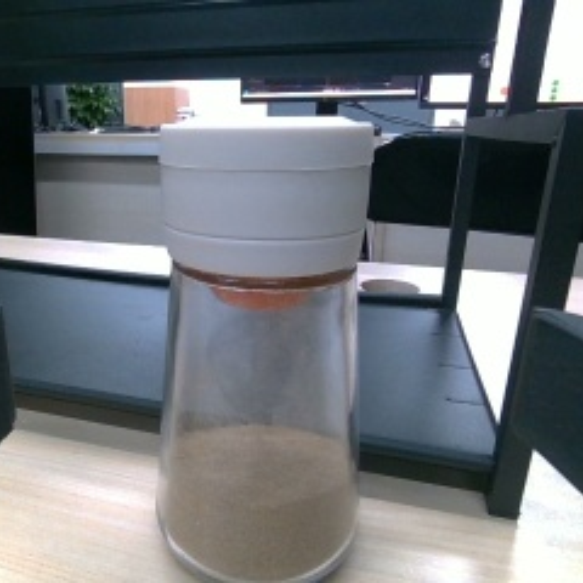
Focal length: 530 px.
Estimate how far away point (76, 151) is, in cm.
174.6
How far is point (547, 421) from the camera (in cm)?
8.5
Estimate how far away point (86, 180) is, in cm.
180.5
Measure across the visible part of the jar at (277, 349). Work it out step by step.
Physical size ≈ 5.5 cm
Opposite edges: (168, 348), (355, 350)
Size in the image = sqrt((355 - 168)^2 + (350 - 348)^2) = 187 px
